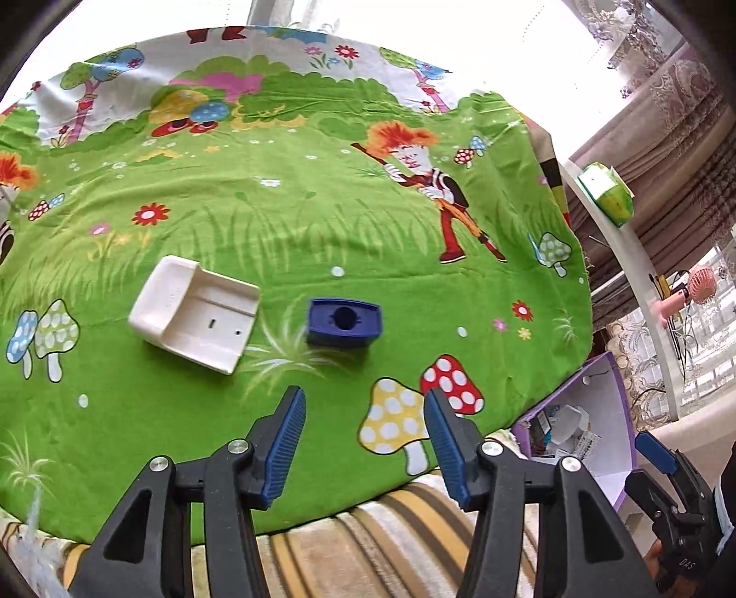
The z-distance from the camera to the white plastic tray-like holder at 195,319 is 17 centimetres.
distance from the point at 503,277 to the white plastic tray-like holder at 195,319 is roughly 32 centimetres
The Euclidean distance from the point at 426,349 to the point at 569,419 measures 31 centimetres.
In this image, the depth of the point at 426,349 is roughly 23 centimetres.
